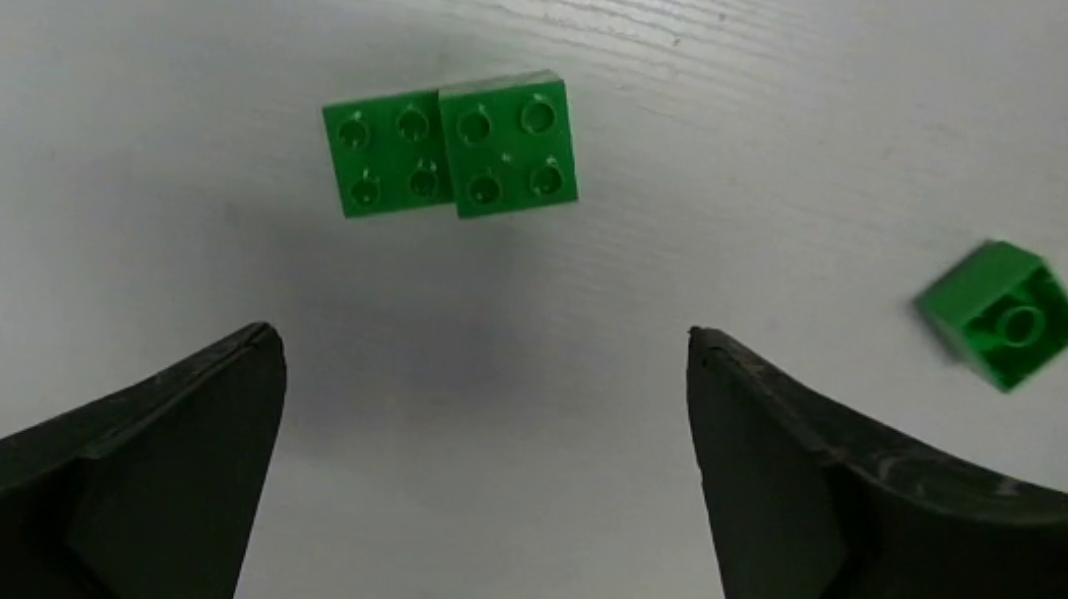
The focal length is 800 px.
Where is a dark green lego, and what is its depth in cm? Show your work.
Location: (1002, 309)
Endpoints: (962, 261), (1043, 365)
Span in pixels = √((1043 − 962)² + (365 − 261)²) = 132 px
Real span ≈ 3.8 cm
Depth = focal length × real span ÷ span in pixels = 800 × 3.8 ÷ 132 = 23.0 cm
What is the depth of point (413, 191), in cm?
21.8
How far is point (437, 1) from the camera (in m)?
0.216
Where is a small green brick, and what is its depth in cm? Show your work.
Location: (384, 141)
Endpoints: (379, 99), (395, 209)
Span in pixels = √((395 − 379)² + (209 − 99)²) = 111 px
Real span ≈ 3.0 cm
Depth = focal length × real span ÷ span in pixels = 800 × 3.0 ÷ 111 = 21.6 cm
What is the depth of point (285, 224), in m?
0.232
